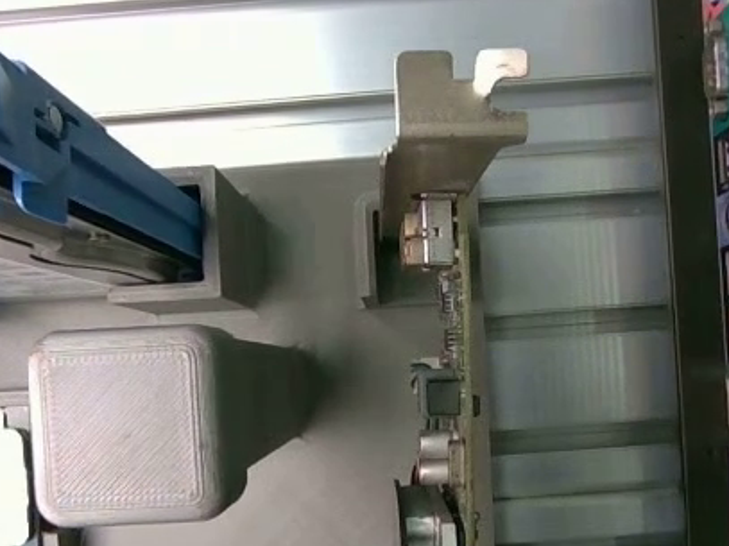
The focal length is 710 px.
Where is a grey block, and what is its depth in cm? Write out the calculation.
Position in the image: (126, 425)
Edges: (172, 327), (181, 522)
Apparent size = sqrt((181 - 172)^2 + (522 - 327)^2) = 195 px
True size: about 2.8 cm
Distance = focal length * true size / apparent size = 710 * 2.8 / 195 = 10.2 cm
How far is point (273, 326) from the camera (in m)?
0.243
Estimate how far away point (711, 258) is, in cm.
22.6
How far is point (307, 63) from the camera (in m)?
0.244
